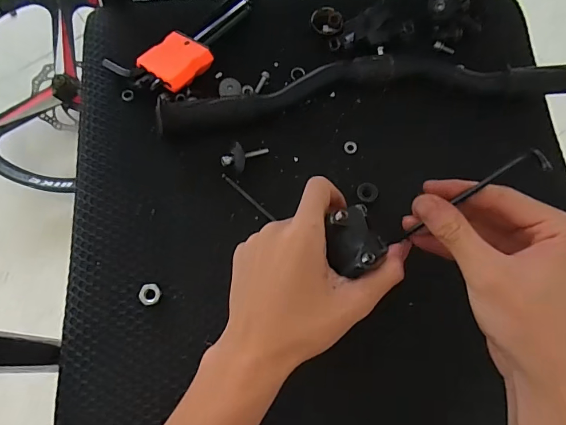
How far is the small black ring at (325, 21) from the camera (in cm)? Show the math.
Opposite edges: (310, 21), (343, 21)
True span: about 3.4 cm
Span in the image = 343 - 310 = 33 px
Focal length: about 400 px
Depth = focal length * true span / span in the image = 400 * 3.4 / 33 = 41.2 cm
